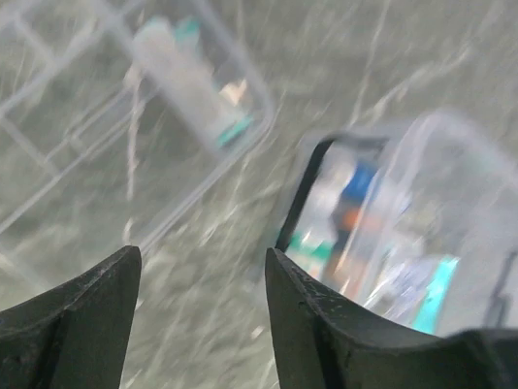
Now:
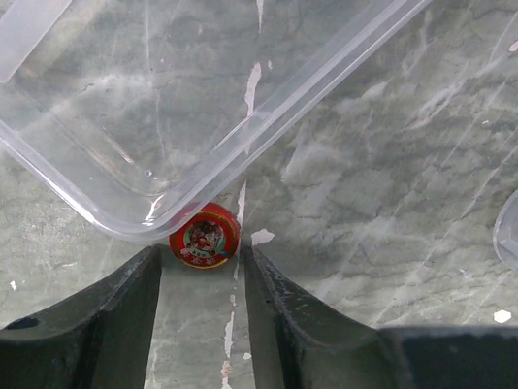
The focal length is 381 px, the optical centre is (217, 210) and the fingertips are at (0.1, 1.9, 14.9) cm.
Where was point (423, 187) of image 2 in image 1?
[209, 271]
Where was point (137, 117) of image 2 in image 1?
[69, 247]
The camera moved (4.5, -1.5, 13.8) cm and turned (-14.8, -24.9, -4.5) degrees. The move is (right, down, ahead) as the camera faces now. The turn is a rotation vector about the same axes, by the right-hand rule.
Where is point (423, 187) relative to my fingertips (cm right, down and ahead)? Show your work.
In image 1: (209, 271)
Lens distortion: small
Corrected for the turn = (209, 271) rotated by (14.8, 24.9, 4.5) degrees = (383, 178)
Disparity in x = 383 − 423 = -40 px
Pixels from centre = 383 − 217 = 166 px
Depth = (focal length × move right − pixels from centre × move ahead) / disparity = (381 × 4.5 − 166 × 13.8) / (-40) = (1714.5 − 2290.8) / (-40) = -576.3 / (-40) = 14.4 cm
Right of the camera = (x − centre x) × depth / focal length = (423 − 217) × 14.4 / 381 = 7.8 cm
Down from the camera = (y − centre y) × depth / focal length = (187 − 210) × 14.4 / 381 = -0.9 cm
From the fingertips = (right, down, depth) − fingertips = (7.8, -0.9, 14.4) − (0.1, 1.9, 14.9) = (7.7, -2.8, -0.5) cm
Between the fingers? no
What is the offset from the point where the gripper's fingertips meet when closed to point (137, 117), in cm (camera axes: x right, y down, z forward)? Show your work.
In image 1: (69, 247)
Lens distortion: small
Corrected for the turn = (69, 247) rotated by (14.8, 24.9, 4.5) degrees = (243, 143)
Disparity in x = 243 − 137 = 106 px
Pixels from centre = 243 − 217 = 26 px
Depth = (focal length × move right − pixels from centre × move ahead) / disparity = (381 × 4.5 − 26 × 13.8) / 106 = (1714.5 − 358.8) / 106 = 1355.7 / 106 = 12.8 cm
Right of the camera = (x − centre x) × depth / focal length = (137 − 217) × 12.8 / 381 = -2.7 cm
Down from the camera = (y − centre y) × depth / focal length = (117 − 210) × 12.8 / 381 = -3.1 cm
From the fingertips = (right, down, depth) − fingertips = (-2.7, -3.1, 12.8) − (0.1, 1.9, 14.9) = (-2.8, -5.0, -2.1) cm
Between the fingers? no
